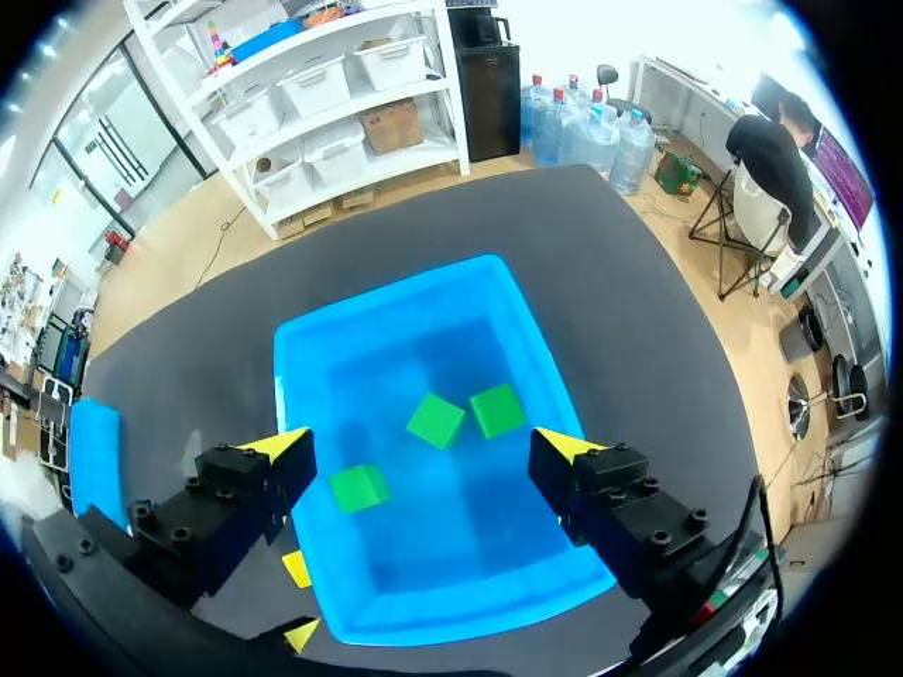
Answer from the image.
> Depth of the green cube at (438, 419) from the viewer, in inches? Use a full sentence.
The green cube at (438, 419) sits 7.5 in from the camera.
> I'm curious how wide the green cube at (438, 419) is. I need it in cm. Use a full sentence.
The estimated width of the green cube at (438, 419) is 3.0 cm.
